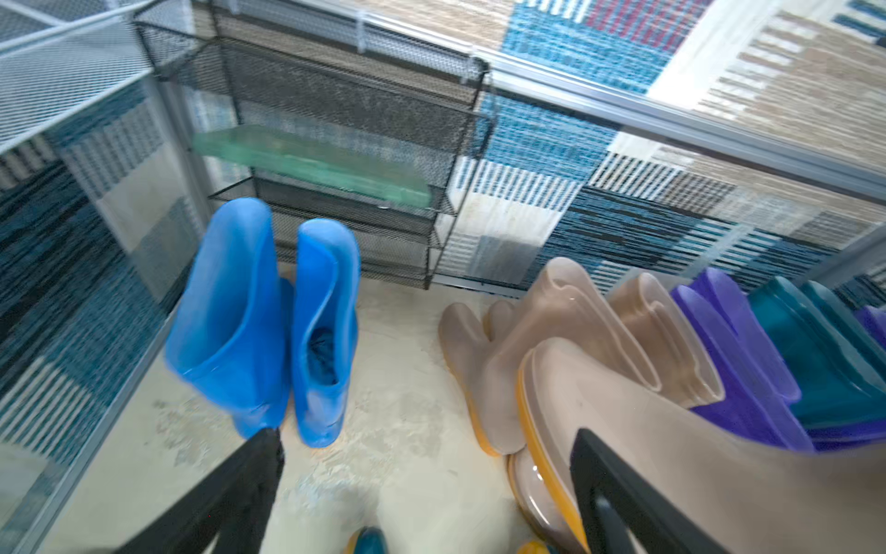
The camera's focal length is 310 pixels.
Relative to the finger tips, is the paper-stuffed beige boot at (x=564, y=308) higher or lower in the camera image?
higher
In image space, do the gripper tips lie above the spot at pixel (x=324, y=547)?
yes
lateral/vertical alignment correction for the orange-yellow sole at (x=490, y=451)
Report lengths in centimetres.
right: 9.3, down: 34.4
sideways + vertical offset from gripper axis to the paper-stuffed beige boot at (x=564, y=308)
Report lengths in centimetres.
right: 14.9, down: 10.0
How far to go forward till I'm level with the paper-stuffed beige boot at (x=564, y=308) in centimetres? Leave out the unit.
22.1
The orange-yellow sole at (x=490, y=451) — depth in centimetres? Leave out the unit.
45.9
